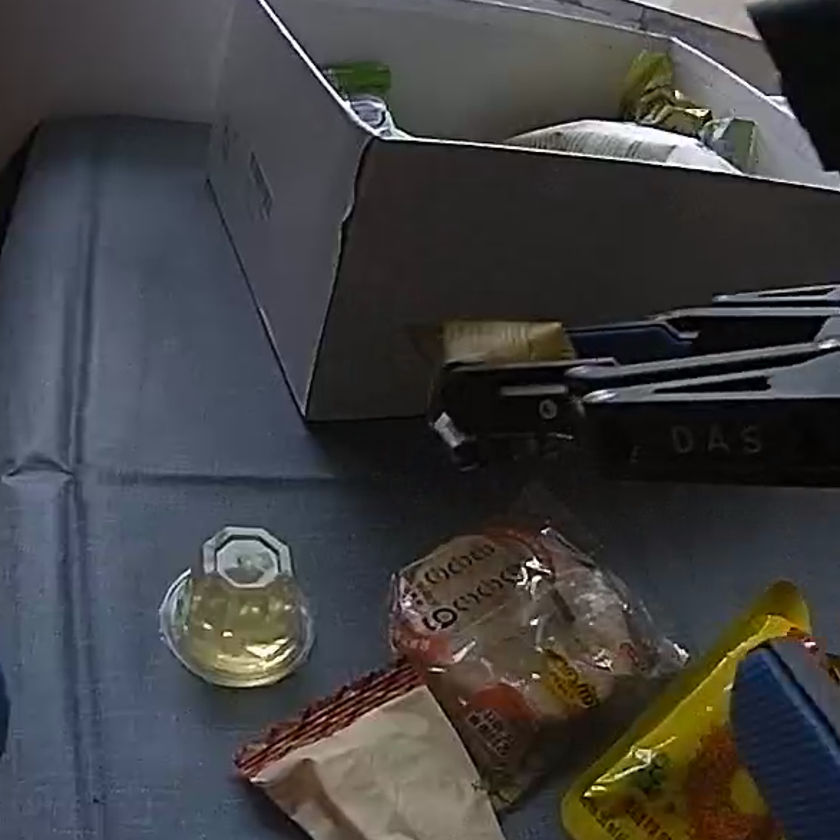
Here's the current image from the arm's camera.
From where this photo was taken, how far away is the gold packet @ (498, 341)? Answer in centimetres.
26.5 cm

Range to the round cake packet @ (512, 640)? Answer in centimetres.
25.4 cm

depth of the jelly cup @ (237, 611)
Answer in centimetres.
24.6 cm

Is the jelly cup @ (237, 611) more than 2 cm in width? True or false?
true

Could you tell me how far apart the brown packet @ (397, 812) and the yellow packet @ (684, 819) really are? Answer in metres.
0.089 m

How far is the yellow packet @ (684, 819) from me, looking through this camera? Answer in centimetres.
22.4 cm

